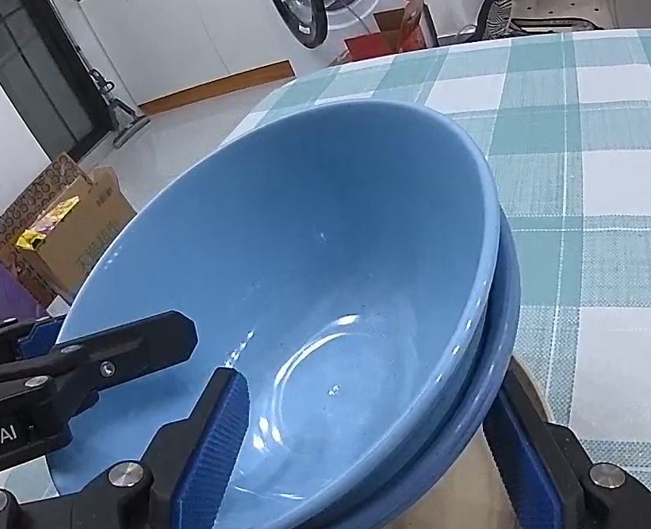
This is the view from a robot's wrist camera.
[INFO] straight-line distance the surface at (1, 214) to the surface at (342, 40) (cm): 140.5
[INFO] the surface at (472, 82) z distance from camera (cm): 44.8
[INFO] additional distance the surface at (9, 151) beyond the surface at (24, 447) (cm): 134.2
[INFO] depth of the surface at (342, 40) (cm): 169.8
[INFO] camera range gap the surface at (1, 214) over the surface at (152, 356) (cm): 127.8
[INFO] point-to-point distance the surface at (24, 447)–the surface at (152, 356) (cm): 6.5
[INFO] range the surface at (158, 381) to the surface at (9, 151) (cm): 170.8
